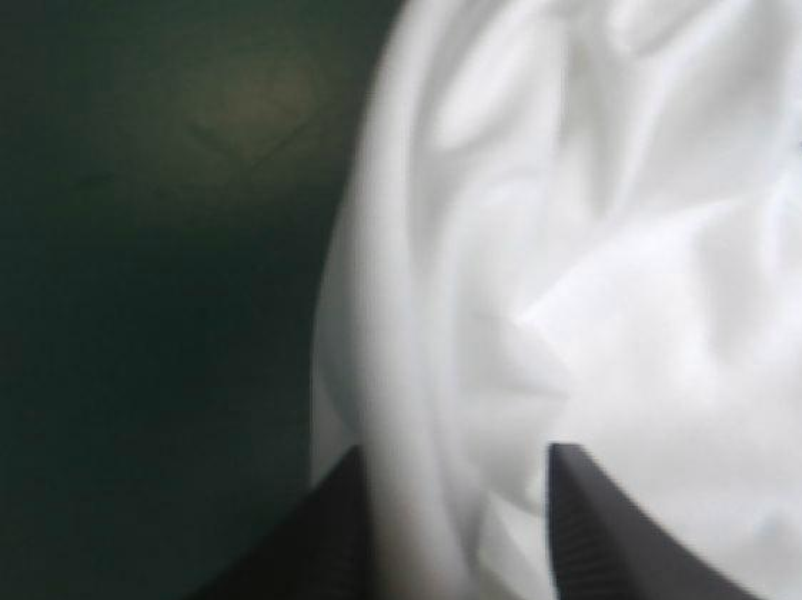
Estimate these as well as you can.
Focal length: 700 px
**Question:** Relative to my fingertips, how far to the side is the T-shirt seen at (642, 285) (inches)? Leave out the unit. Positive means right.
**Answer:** 1.8

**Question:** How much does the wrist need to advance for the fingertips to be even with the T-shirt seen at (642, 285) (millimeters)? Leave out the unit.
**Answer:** 69

